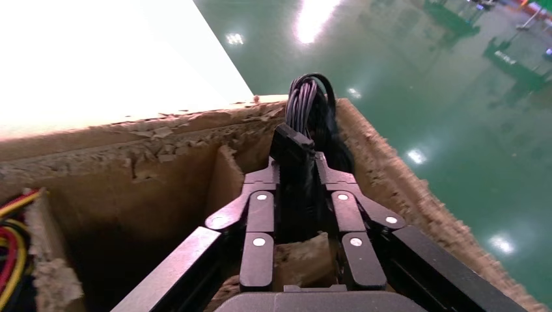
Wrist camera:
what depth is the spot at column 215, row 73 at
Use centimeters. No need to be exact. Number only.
59
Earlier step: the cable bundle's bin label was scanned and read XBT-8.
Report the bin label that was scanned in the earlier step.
XBT-8
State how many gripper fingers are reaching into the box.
Two gripper fingers are reaching in.
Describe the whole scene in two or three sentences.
A dark two-fingered gripper reaches into a worn cardboard box with divided compartments, where a bundle of dark cables with a black connector sits between its fingers. More wires, including red and yellow ones, are in a compartment at the left. A bright white surface is at the upper left, and a shiny green floor is visible beyond the box.
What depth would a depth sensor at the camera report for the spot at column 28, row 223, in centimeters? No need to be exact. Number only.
12
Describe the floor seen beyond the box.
The floor is green and shiny, with bright light reflections on it.
